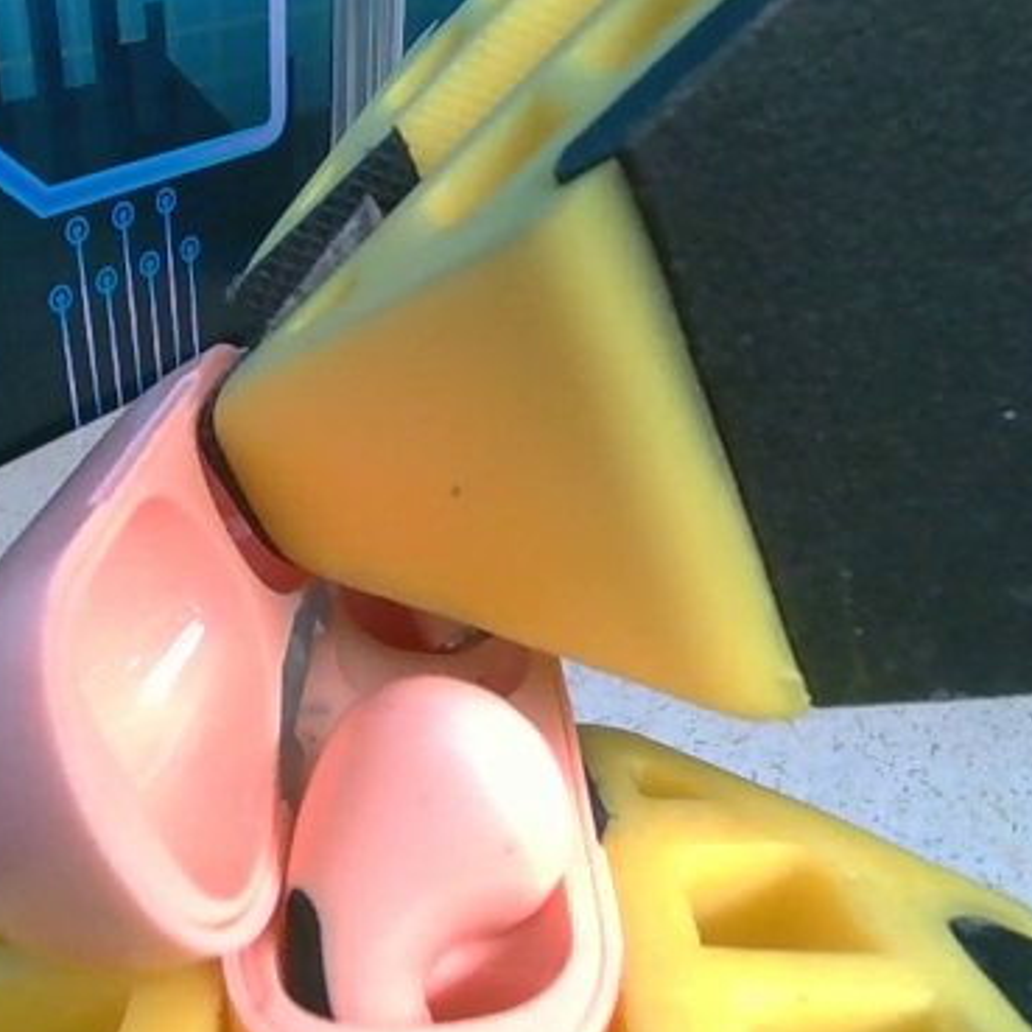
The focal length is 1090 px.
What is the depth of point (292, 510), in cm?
7.4
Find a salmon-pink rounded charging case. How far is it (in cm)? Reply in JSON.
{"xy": [99, 703], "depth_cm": 4.9}
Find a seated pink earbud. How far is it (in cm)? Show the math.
Location: (434, 832)
Endpoints: (340, 1019), (499, 701)
Size in pixels = √((499 - 340)² + (1019 - 701)²) = 356 px
Actual size ≈ 1.7 cm
Depth = focal length × actual size / size in pixels = 1090 × 1.7 / 356 = 5.2 cm
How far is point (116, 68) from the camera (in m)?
0.65
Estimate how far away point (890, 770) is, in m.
0.48
